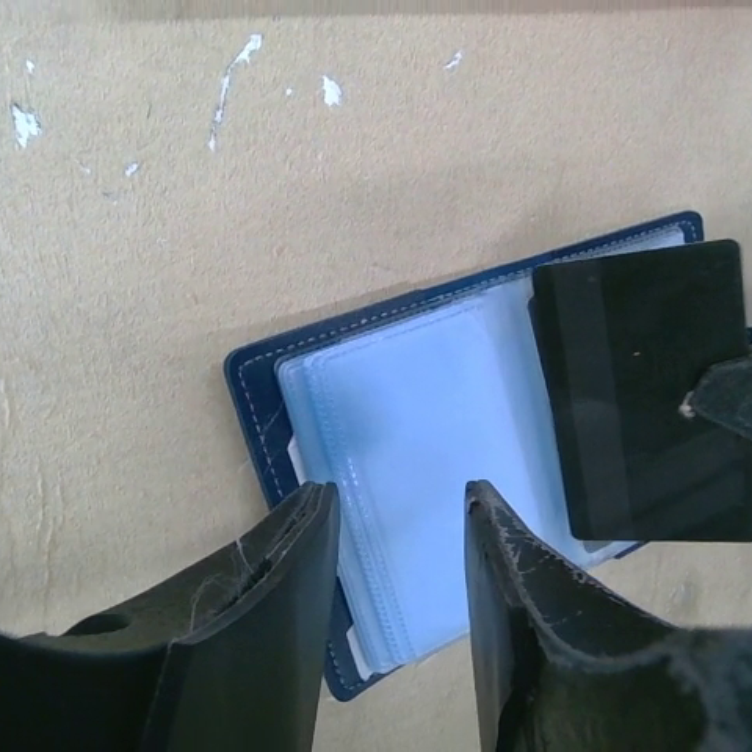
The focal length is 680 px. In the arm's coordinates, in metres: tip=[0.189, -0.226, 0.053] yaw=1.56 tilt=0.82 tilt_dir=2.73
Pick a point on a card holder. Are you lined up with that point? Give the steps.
Card holder: at (334, 379)
Going straight down, the gripper lands at: (355, 465)
Error right in the picture ≈ -0.006 m
Error up in the picture ≈ 0.023 m
Picture right, in the arm's axes = (cos(yaw), sin(yaw)) = (cos(1.56), sin(1.56)) = (0.011, 1.000)
Picture up, in the arm's axes = (-sin(yaw), cos(yaw)) = (-1.000, 0.011)
Move = error right × picture right + error up × picture up = -0.006 × (0.011, 1.000) + 0.023 × (-1.000, 0.011) = (-0.023, -0.006) m
New position = tip + move = (0.189, -0.226) + (-0.023, -0.006) = (0.166, -0.232) m
Length of the move = √((-0.023)² + (-0.006)²) = 0.024 m
Lined up (within 0.02 m)? 0.024 ≥ 0.02, so no
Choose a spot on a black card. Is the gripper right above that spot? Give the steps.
Black card: at (638, 320)
Going straight down, the gripper lands at: (355, 465)
Error right in the picture ≈ 0.069 m
Error up in the picture ≈ 0.039 m
Picture right, in the arm's axes = (cos(yaw), sin(yaw)) = (cos(1.56), sin(1.56)) = (0.011, 1.000)
Picture up, in the arm's axes = (-sin(yaw), cos(yaw)) = (-1.000, 0.011)
Move = error right × picture right + error up × picture up = 0.069 × (0.011, 1.000) + 0.039 × (-1.000, 0.011) = (-0.038, 0.069) m
New position = tip + move = (0.189, -0.226) + (-0.038, 0.069) = (0.151, -0.157) m
Length of the move = √((-0.038)² + 0.069²) = 0.079 m
Lined up (within 0.02 m)? 0.079 ≥ 0.02, so no
